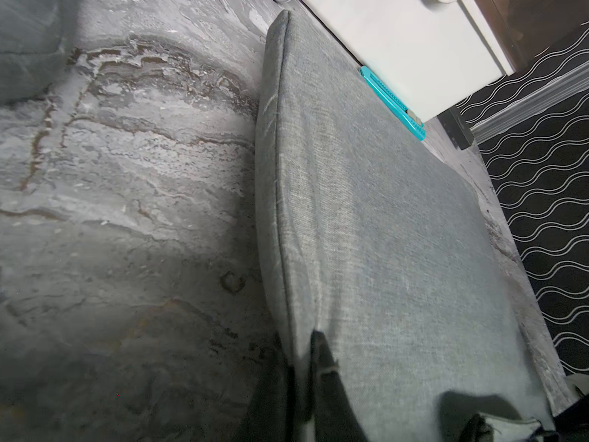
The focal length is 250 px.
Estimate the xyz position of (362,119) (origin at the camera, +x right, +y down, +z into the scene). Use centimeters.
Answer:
(6.1, -8.4, 21.3)

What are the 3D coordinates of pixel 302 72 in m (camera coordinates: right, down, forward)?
(0.006, -0.102, 0.178)

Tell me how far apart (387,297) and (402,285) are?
17 millimetres

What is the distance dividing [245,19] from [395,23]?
0.186 metres

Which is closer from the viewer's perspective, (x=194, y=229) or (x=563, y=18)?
(x=194, y=229)

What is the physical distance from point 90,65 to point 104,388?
0.149 m

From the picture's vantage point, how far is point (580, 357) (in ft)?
1.525

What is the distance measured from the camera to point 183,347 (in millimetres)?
119

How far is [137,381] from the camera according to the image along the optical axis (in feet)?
0.348

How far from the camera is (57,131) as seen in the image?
11.8 cm

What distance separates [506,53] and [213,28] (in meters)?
0.340

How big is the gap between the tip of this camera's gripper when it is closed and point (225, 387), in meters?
0.053

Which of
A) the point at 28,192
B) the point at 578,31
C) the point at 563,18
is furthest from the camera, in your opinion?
the point at 578,31

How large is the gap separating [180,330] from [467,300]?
22.0 centimetres

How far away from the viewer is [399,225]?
16.9 centimetres

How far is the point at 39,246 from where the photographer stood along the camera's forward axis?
103mm

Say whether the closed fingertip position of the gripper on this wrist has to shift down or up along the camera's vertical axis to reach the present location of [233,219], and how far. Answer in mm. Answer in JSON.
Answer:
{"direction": "up", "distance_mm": 49}

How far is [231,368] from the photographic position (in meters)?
0.128

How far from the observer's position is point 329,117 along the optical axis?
17.9 cm

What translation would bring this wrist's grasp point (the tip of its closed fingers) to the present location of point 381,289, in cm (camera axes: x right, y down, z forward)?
(4.4, -1.3, 3.7)

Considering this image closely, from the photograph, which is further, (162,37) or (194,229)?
(162,37)

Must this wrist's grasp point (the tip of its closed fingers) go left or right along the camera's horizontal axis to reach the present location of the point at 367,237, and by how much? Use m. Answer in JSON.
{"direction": "right", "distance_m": 0.039}

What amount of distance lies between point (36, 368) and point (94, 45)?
15.1 centimetres

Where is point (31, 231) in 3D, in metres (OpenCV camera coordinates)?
(-0.105, 0.004, 0.103)

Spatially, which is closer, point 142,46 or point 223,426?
point 223,426

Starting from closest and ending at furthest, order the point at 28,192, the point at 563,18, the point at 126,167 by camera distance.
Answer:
1. the point at 28,192
2. the point at 126,167
3. the point at 563,18

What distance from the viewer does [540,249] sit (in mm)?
552
